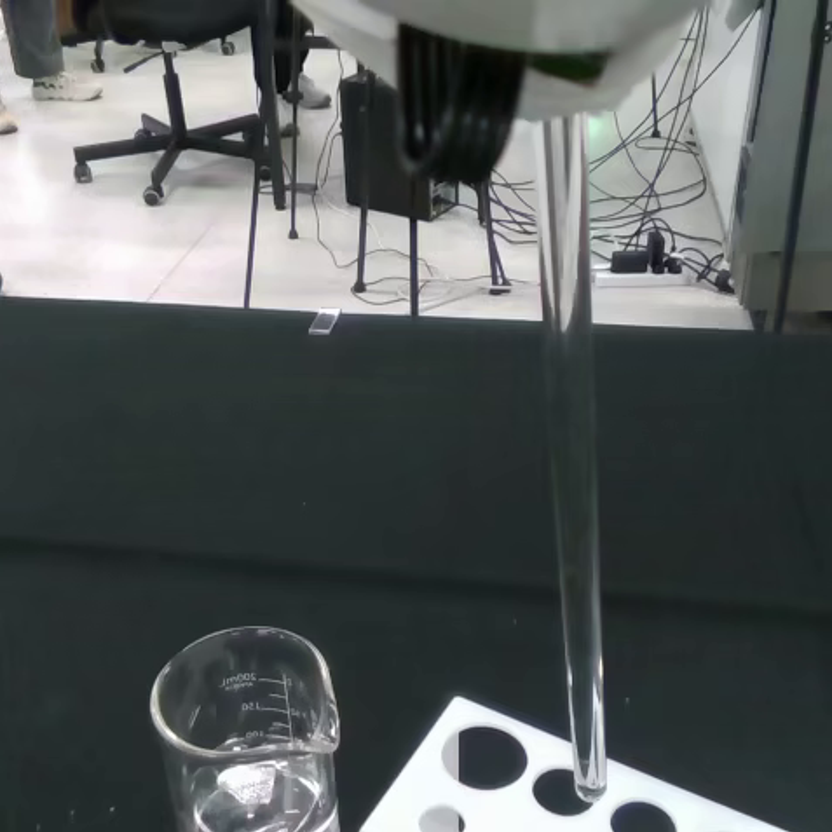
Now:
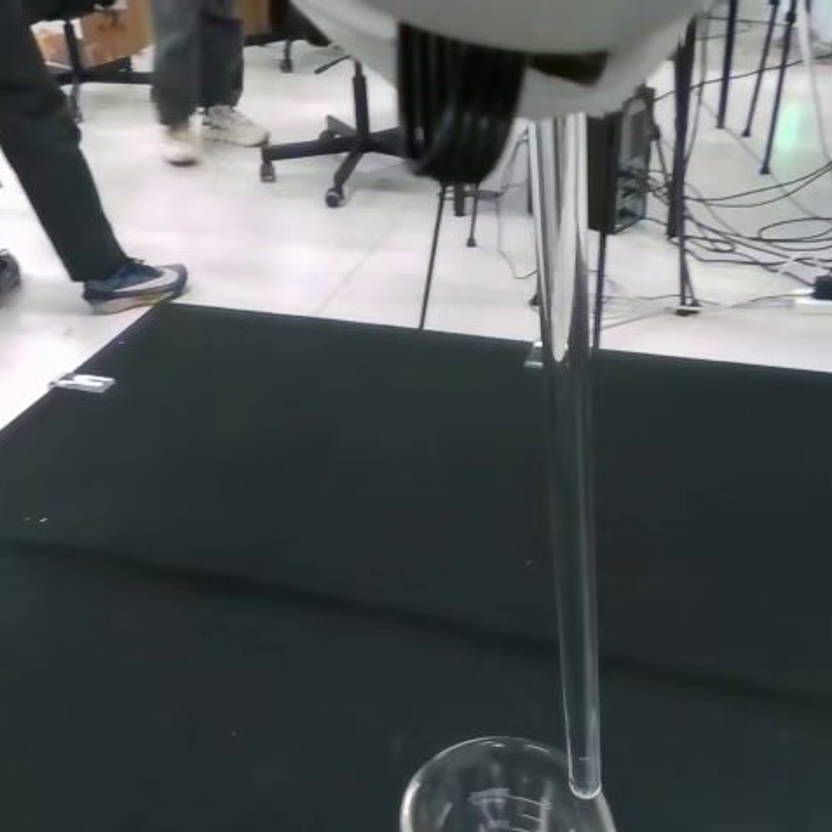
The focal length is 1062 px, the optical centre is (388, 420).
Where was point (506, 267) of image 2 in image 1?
[328, 257]
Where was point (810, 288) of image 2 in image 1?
[608, 263]
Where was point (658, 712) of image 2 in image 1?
[410, 615]
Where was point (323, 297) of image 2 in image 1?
[146, 295]
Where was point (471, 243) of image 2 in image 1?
[293, 235]
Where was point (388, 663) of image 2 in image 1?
[172, 601]
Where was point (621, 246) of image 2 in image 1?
[436, 232]
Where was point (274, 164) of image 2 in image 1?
[89, 165]
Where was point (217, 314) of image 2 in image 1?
[9, 304]
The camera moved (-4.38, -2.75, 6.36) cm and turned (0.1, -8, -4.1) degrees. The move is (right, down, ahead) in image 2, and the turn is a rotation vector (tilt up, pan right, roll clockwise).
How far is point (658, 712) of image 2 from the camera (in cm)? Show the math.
Match in image 1: (410, 615)
Lens distortion: small
Without the rotation = (410, 615) rotated by (-0.1, 8, 4.1) degrees = (545, 626)
Shift in x = 545 - 658 = -113 px
Pixels from centre = 545 - 388 = 157 px
Depth = (focal length * move right - pixels from centre * move ahead) / shift = (1062 * (-4.38) - 157 * 6.36) / (-113) = (-4651.56 - 998.52) / (-113) = -5650.08 / (-113) = 50.0 cm
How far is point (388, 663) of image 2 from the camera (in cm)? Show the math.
Match in image 1: (172, 601)
Lens distortion: small
Without the rotation = (172, 601) rotated by (-0.1, 8, 4.1) degrees = (311, 589)
Shift in x = 311 - 388 = -77 px
Pixels from centre = 311 - 388 = -77 px
Depth = (focal length * move right - pixels from centre * move ahead) / shift = (1062 * (-4.38) - (-77) * 6.36) / (-77) = (-4651.56 - (-489.72)) / (-77) = -4161.84 / (-77) = 54.0 cm
